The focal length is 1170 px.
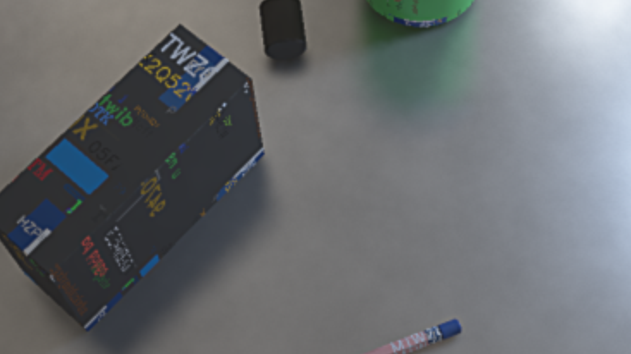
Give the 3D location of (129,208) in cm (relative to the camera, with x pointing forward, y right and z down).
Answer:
(64.2, -10.2, 1.7)

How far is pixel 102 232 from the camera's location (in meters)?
0.633

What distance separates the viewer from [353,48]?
0.782m

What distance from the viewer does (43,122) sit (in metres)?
0.766

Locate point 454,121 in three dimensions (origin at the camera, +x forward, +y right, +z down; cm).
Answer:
(75.6, 8.9, -3.6)

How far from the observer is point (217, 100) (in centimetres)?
65.7

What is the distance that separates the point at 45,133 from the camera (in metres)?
0.763

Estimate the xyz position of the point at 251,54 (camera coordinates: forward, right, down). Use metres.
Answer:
(0.783, -0.042, -0.082)

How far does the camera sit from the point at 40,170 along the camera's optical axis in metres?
0.642

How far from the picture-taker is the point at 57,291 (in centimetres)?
64.6

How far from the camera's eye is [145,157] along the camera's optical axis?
2.111ft

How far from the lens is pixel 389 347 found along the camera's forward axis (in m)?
0.684
